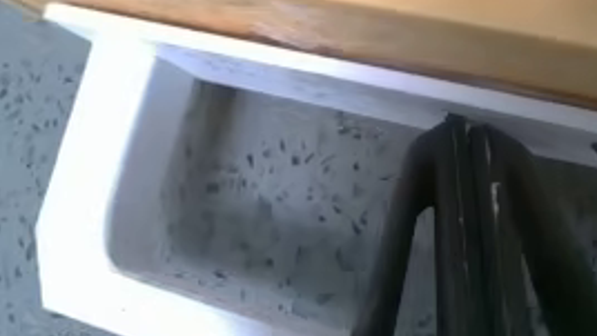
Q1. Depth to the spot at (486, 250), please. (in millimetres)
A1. 88 millimetres

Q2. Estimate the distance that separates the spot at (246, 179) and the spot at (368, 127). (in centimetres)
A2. 3.3 centimetres

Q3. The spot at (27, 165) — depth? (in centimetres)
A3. 20.7 centimetres

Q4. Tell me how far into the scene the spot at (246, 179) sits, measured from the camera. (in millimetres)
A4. 181 millimetres

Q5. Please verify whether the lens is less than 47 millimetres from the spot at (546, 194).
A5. No

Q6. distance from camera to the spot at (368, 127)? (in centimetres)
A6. 17.2 centimetres

